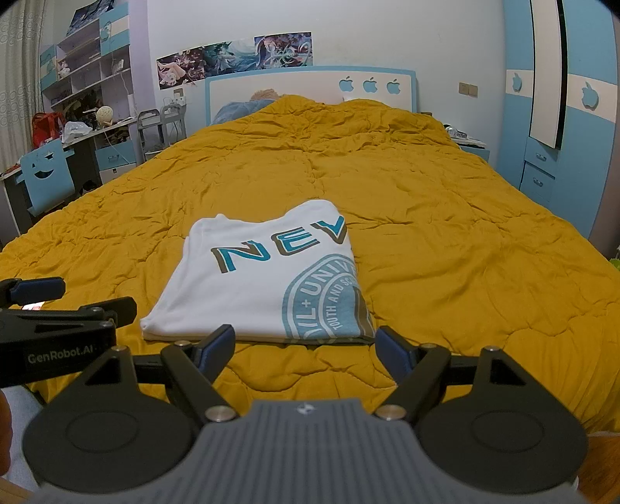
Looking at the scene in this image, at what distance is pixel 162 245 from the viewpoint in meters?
0.49

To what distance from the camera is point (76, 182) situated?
1.94 meters

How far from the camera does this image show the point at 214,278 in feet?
1.14

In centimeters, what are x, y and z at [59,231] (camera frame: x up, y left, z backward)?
(8.1, 65.1, -55.8)

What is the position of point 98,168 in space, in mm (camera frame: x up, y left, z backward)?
(827, 1830, -1985)

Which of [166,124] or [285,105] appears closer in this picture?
[285,105]

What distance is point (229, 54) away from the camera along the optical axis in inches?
68.00

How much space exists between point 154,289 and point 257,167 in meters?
0.64

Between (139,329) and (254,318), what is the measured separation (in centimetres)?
14.2

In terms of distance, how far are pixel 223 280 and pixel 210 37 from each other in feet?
7.40

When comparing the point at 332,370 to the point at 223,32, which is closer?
the point at 332,370

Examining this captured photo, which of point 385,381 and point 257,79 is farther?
point 257,79

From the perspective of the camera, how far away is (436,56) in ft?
5.19

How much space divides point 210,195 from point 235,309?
0.49 m

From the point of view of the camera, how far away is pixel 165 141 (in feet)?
6.28

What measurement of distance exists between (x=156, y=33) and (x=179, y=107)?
31.61 inches

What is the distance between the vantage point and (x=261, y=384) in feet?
0.79

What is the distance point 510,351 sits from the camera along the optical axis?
0.756 feet

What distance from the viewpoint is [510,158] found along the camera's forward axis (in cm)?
174.3

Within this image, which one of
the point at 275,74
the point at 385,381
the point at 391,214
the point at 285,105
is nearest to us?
the point at 385,381

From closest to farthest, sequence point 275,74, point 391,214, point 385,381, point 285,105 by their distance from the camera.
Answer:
point 385,381 → point 391,214 → point 285,105 → point 275,74

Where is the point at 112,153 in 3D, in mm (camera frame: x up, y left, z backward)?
(839, 1496, -1778)

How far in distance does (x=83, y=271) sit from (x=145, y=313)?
221mm
